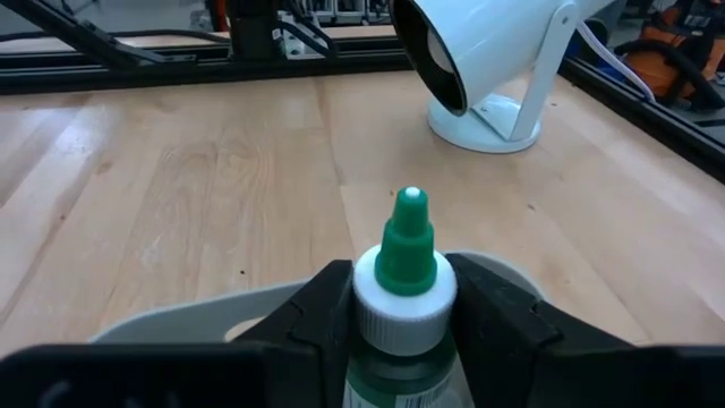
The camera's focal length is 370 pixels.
**Question:** Any idea how far the green-tipped food coloring bottle seen at [406, 266] is from the spot at pixel [707, 203] in mm? Digits only.
**Answer:** 265

**Question:** Any idea how far the spot at pixel [296, 111] is from the spot at pixel [259, 230] in mm? Digits only.
**Answer:** 124

**Question:** Any idea how far the spot at pixel [225, 65] is from the spot at pixel [159, 246] in mm? Digits only.
**Answer:** 204

**Question:** Any idea how far the spot at pixel [79, 84] is from the spot at pixel [142, 256] in mm? Digits only.
**Answer:** 211

**Question:** So how far away from us is the green-tipped food coloring bottle seen at [406, 266] in this picture in mm? Digits only.
**Answer:** 80

**Question:** From where this photo was taken, how far away is the spot at pixel [259, 230] in mm? Digits only.
**Answer:** 208

**Question:** For this image, determine the depth of the spot at pixel [142, 256]. Answer in mm. Digits only.
**Answer:** 192

